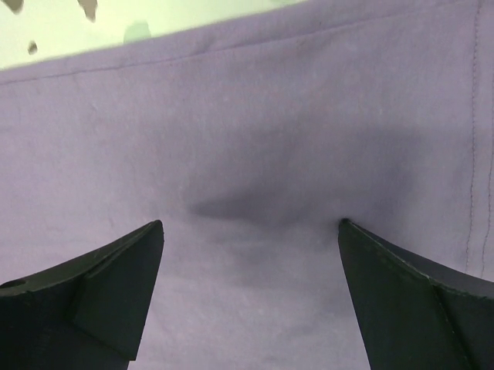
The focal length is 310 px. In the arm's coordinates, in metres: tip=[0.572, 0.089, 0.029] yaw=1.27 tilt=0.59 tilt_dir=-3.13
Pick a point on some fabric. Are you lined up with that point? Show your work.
Fabric: pixel (251, 131)
Going straight down, the gripper lands at: (255, 217)
Error right in the picture: about -0.001 m
Error up in the picture: about 0.045 m
Picture right, in the arm's axes = (cos(yaw), sin(yaw)) = (cos(1.27), sin(1.27)) = (0.296, 0.955)
Picture up, in the arm's axes = (-sin(yaw), cos(yaw)) = (-0.955, 0.296)
Move = error right * picture right + error up * picture up = -0.001 * (0.296, 0.955) + 0.045 * (-0.955, 0.296) = (-0.043, 0.012) m
New position = tip + move = (0.572, 0.089) + (-0.043, 0.012) = (0.529, 0.101) m
Length of the move = sqrt((-0.043)^2 + 0.012^2) = 0.045 m
Lined up (within 0.02 m)? 0.045 >= 0.02, so no
